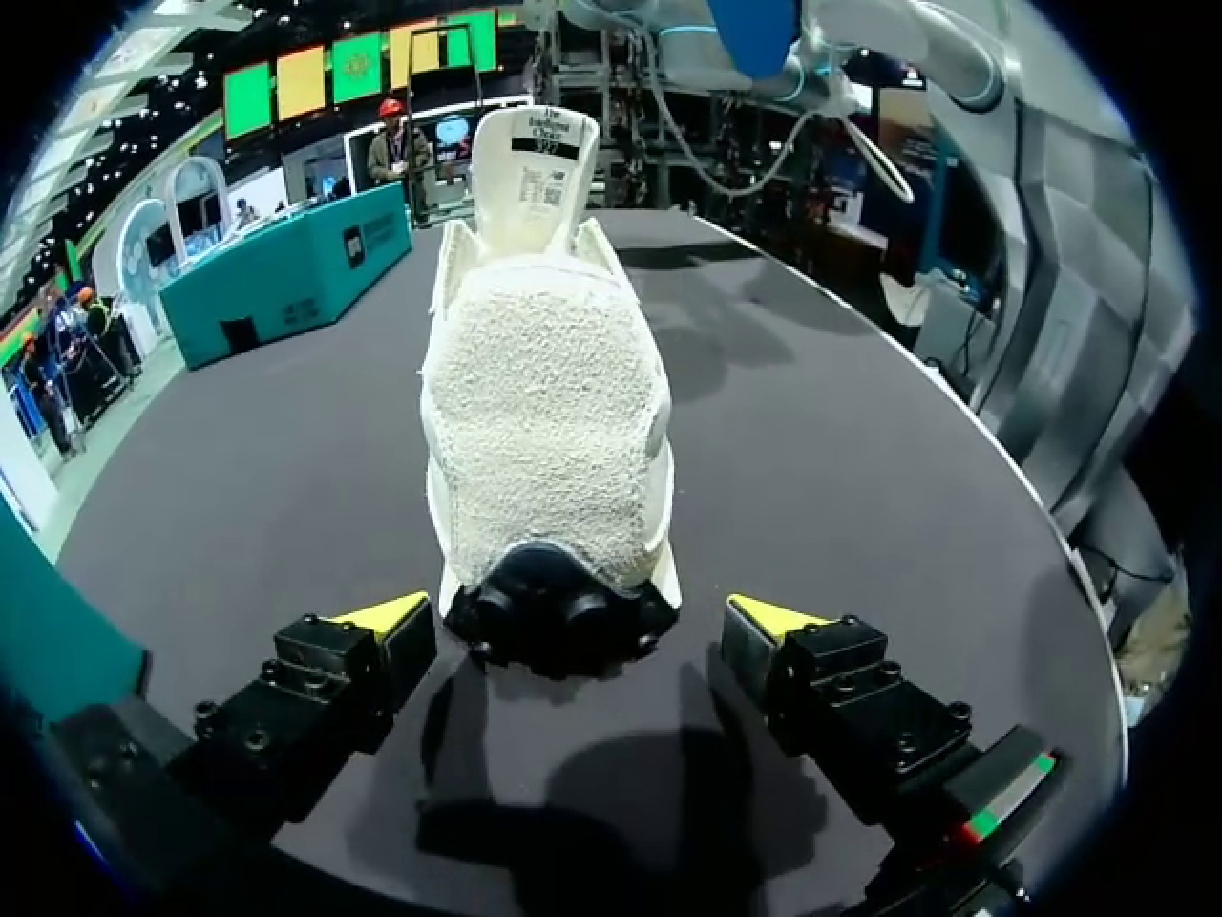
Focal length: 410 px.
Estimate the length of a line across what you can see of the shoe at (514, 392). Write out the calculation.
Real size ~ 6.9 cm
Edge pixels: (420, 397), (670, 385)
Apparent size = sqrt((670 - 420)**2 + (397 - 385)**2) = 250 px
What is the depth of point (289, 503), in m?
0.186
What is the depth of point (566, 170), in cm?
16.3
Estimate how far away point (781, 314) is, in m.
0.370
